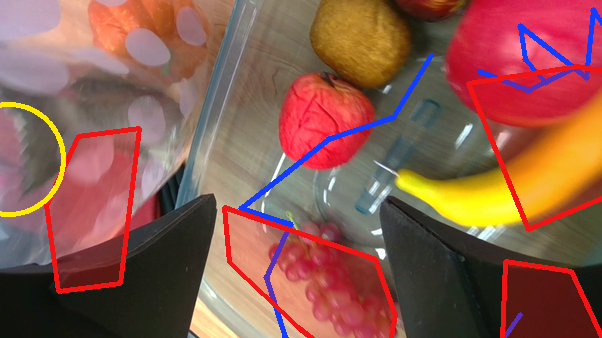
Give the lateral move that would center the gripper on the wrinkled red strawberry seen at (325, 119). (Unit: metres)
0.018 m right
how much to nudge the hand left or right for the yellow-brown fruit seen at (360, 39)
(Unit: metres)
0.039 m right
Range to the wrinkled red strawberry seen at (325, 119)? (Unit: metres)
~0.190 m
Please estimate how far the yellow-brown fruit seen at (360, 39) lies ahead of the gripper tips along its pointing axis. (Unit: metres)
~0.096 m
